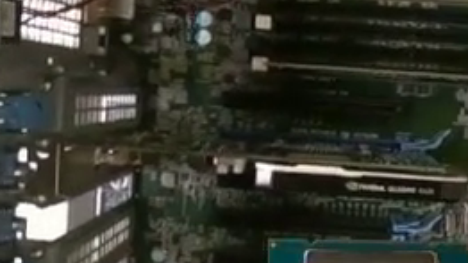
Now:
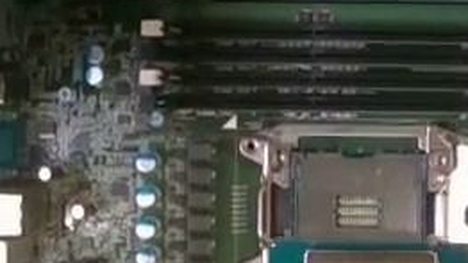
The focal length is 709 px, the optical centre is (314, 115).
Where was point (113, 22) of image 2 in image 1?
out of view
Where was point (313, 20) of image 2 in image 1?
out of view
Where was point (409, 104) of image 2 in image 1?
out of view
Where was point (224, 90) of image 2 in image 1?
out of view
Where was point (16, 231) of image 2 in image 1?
out of view
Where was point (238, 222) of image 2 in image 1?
out of view
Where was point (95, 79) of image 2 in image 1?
out of view
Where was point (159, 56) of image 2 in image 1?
out of view
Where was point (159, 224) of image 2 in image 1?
out of view
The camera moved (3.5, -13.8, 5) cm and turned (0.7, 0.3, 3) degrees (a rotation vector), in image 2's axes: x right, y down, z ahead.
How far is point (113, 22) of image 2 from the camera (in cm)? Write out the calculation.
Same point in image 1: out of view, so can't triangulate
Estimated depth ≈ 31.1 cm
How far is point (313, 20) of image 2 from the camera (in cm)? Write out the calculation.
Same point in image 1: out of view, so can't triangulate
Estimated depth ≈ 31.0 cm
